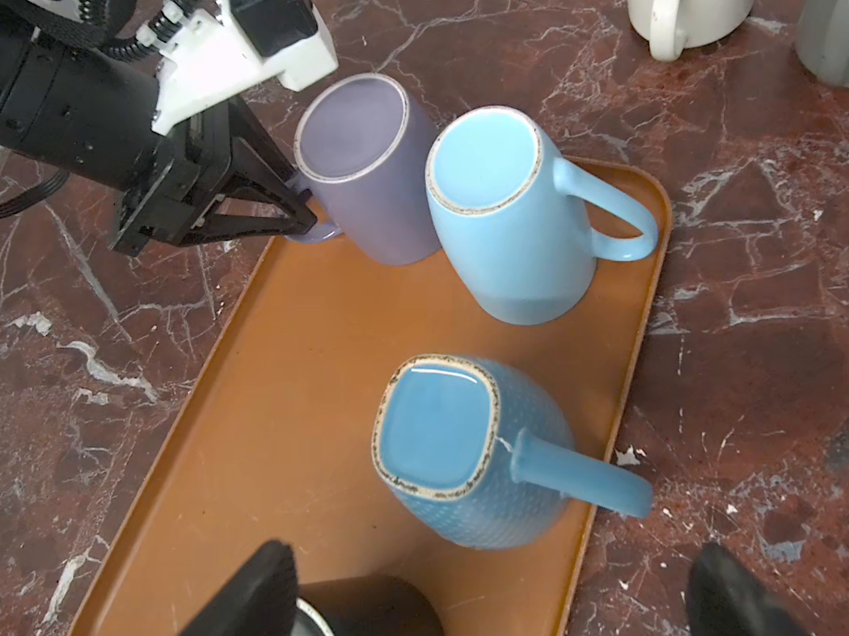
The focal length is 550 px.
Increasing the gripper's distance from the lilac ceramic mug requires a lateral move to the right.
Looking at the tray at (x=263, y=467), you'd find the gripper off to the right in this shot.
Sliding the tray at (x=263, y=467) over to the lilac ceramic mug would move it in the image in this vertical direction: up.
